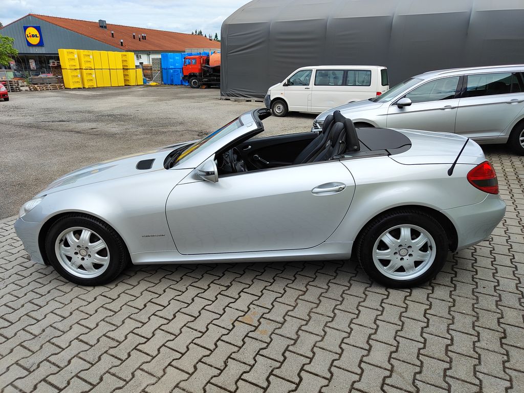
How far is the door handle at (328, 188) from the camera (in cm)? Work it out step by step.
Edge pixels: (311, 190), (345, 186)
Real size ≈ 23.8 cm
Size in the image = √((345 - 311)² + (190 - 186)²) = 34 px
Focal length ≈ 350 px
Depth = focal length · real size / size in the image = 350 · 23.8 / 34 = 245.0 cm
